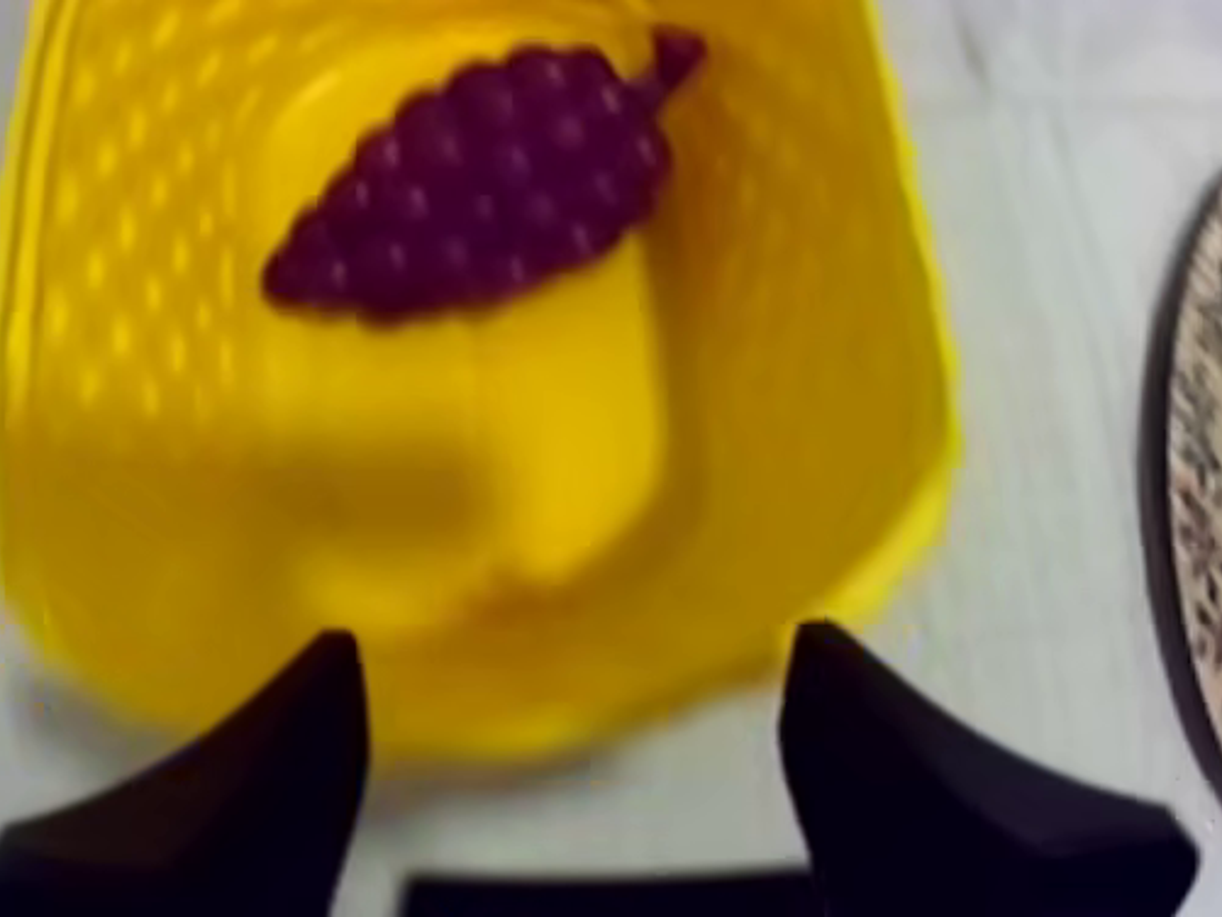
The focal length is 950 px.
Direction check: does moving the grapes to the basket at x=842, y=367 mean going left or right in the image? Right.
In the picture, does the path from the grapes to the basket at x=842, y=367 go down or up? Down.
